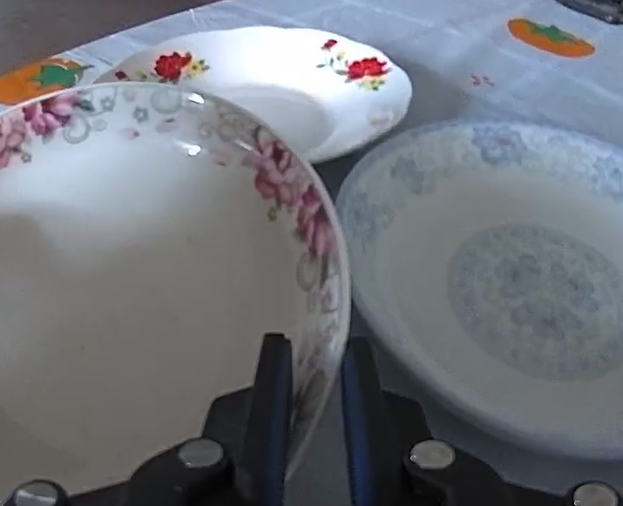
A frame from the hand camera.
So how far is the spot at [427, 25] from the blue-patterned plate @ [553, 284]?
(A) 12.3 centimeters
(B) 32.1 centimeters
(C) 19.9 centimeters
(B) 32.1 centimeters
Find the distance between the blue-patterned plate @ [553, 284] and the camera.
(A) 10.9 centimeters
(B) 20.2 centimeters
(B) 20.2 centimeters
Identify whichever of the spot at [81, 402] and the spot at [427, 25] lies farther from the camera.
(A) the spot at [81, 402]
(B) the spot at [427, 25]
(B) the spot at [427, 25]
